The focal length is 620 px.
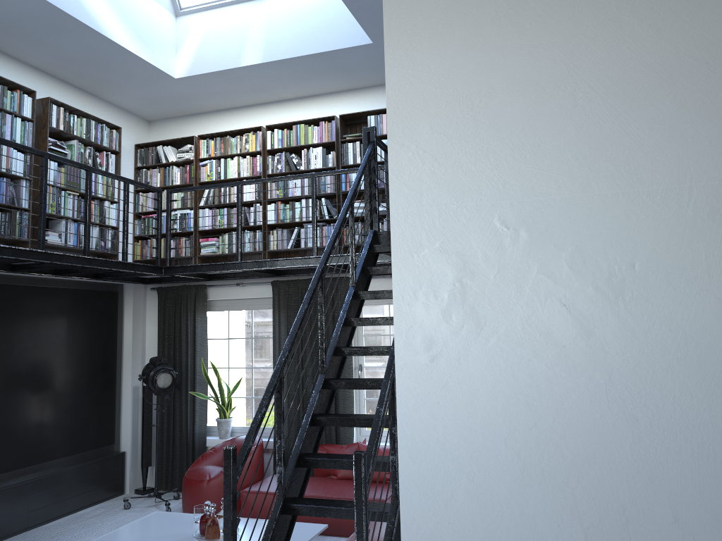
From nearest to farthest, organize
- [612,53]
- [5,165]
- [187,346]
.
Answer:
[612,53]
[5,165]
[187,346]

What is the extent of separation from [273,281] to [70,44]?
123 inches

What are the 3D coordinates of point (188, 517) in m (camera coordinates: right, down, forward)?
(-1.49, 2.35, 5.40)

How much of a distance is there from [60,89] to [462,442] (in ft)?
20.9

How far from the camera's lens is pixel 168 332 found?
293 inches

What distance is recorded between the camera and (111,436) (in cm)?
717

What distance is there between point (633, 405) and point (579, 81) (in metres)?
0.92

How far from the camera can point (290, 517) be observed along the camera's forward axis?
9.92 feet

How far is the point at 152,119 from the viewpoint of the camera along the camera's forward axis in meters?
7.95

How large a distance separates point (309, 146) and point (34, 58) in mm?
2856

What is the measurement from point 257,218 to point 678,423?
5.82 meters

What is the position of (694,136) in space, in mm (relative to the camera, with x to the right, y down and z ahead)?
(910, -298, 1703)

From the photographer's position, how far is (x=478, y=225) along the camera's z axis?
1.87 meters

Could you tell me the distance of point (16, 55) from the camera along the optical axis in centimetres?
604

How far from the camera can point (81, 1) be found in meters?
5.43

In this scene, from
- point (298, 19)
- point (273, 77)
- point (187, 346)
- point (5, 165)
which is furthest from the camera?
point (187, 346)

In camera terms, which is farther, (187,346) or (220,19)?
(187,346)

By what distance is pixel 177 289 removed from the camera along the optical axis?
7489 millimetres

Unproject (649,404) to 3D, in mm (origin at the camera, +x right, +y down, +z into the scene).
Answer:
(767, 425, 1664)

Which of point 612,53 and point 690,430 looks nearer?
point 690,430

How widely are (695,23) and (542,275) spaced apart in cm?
82

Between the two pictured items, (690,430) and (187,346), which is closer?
(690,430)

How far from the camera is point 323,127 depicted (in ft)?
22.7
